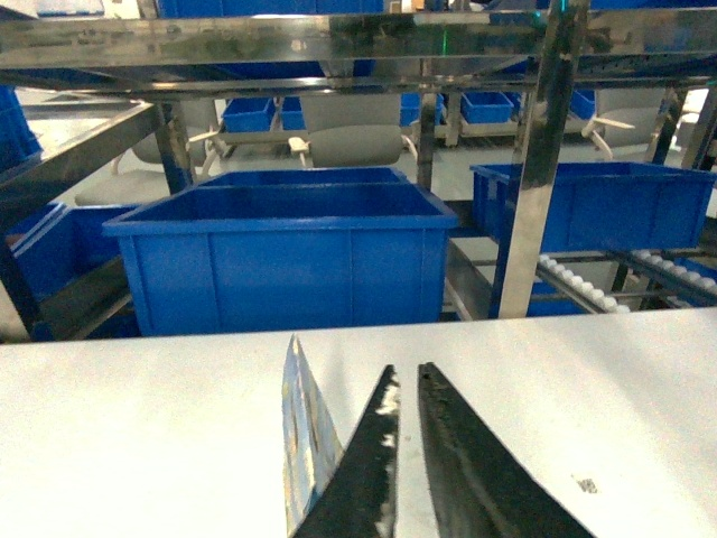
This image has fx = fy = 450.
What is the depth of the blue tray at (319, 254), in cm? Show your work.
Real size ≈ 43.6 cm
Edge pixels: (124, 264), (445, 249)
Size in pixels = √((445 − 124)² + (264 − 249)²) = 321 px
Depth = focal length × real size / size in pixels = 450 × 43.6 / 321 = 61.1 cm
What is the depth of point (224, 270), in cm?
61.6
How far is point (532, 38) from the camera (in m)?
0.423
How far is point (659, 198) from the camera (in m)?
0.958
